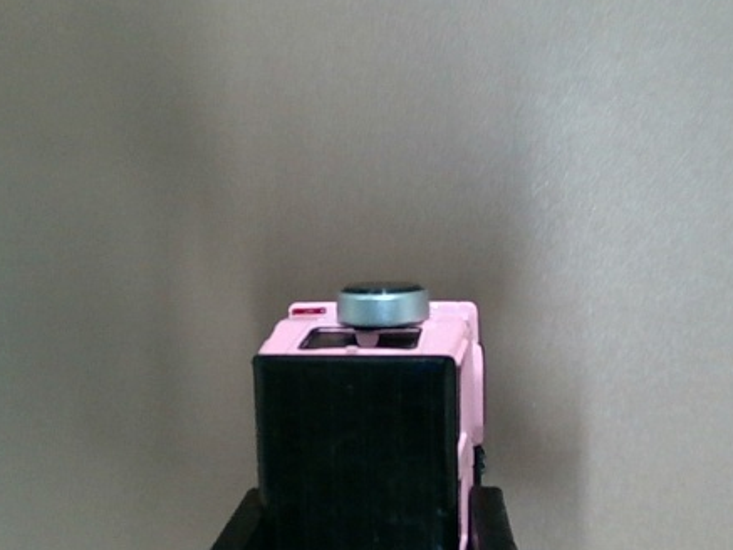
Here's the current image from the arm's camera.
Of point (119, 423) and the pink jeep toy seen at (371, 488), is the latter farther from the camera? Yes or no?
no

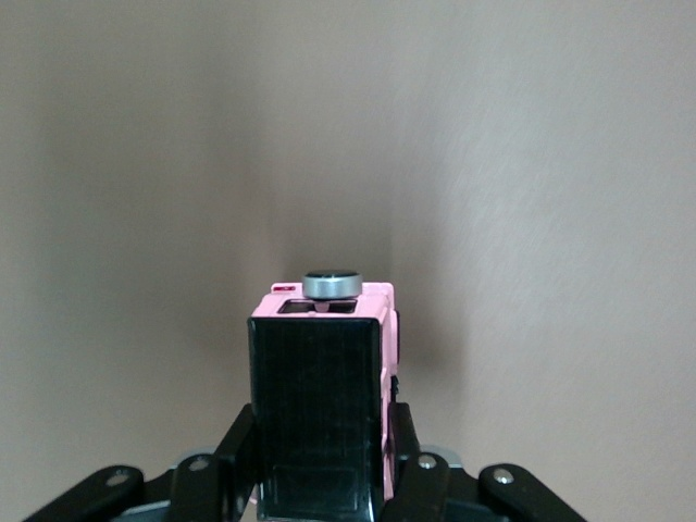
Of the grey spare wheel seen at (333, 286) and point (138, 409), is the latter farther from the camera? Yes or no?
yes

